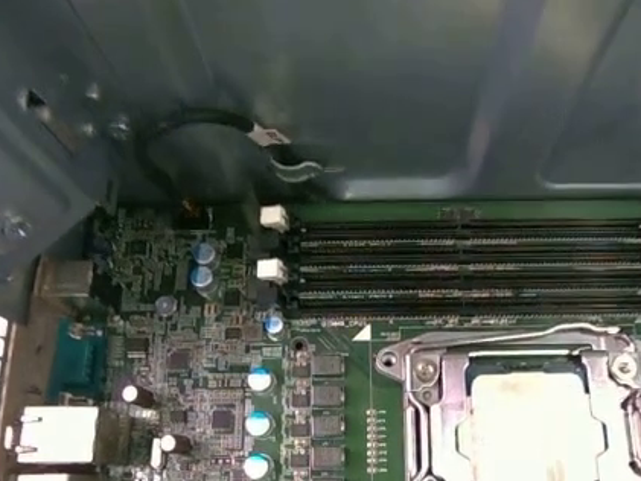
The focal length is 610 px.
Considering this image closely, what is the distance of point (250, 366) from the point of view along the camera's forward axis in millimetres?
218

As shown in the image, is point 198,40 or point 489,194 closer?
point 198,40

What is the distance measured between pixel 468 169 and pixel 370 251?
0.047 m

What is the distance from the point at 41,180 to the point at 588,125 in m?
0.164

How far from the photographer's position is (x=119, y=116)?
19.1 cm

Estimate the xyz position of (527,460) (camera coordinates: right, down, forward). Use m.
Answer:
(0.069, 0.073, 0.190)

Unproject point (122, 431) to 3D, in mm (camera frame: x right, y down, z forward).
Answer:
(-69, 67, 210)

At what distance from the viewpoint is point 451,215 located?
0.234m

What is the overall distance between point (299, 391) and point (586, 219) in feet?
0.421

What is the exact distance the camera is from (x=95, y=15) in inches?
6.22

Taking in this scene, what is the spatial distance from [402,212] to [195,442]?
4.51 inches

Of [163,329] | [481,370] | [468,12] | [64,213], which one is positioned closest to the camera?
[468,12]

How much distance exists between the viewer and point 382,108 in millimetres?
191

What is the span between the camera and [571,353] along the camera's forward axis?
20.5cm

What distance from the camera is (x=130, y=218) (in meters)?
0.245

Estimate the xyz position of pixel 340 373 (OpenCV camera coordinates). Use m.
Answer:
(0.007, 0.047, 0.209)

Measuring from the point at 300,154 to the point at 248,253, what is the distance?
0.144ft

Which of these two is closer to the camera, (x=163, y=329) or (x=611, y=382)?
(x=611, y=382)

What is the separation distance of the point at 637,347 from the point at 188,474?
6.53 inches

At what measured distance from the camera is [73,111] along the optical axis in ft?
0.581

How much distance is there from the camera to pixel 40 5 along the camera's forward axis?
150 millimetres

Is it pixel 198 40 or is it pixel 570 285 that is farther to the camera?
pixel 570 285

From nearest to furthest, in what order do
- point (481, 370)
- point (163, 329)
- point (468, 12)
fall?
point (468, 12), point (481, 370), point (163, 329)
